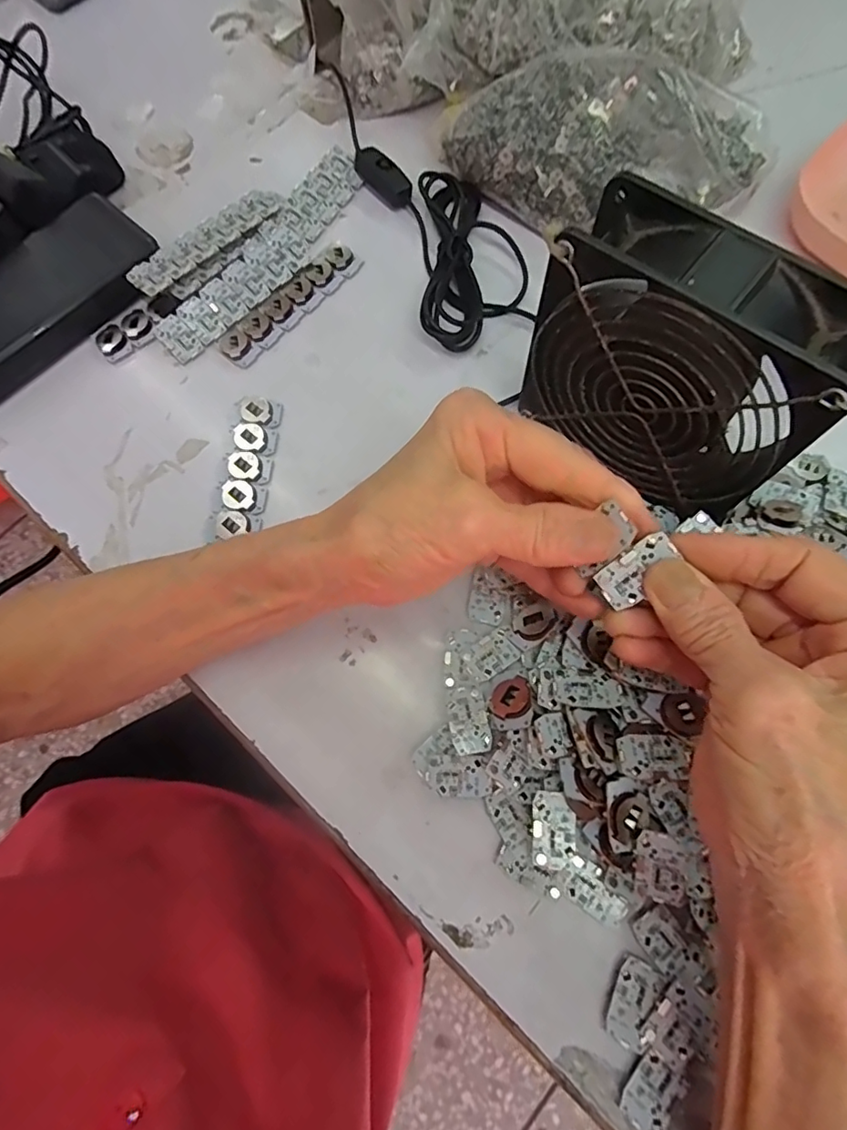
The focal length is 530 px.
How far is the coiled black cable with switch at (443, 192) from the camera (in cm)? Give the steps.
Edges: (332, 63), (454, 352)
True size: about 20.5 cm
Apparent size = sqrt((454 - 332)^2 + (352 - 63)^2) = 314 px
Distance = focal length * true size / apparent size = 530 * 20.5 / 314 = 34.6 cm
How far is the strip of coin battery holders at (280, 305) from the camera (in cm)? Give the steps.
Edges: (227, 358), (352, 250)
True size: about 10.3 cm
Apparent size = sqrt((352 - 227)^2 + (358 - 250)^2) = 165 px
Distance = focal length * true size / apparent size = 530 * 10.3 / 165 = 33.1 cm
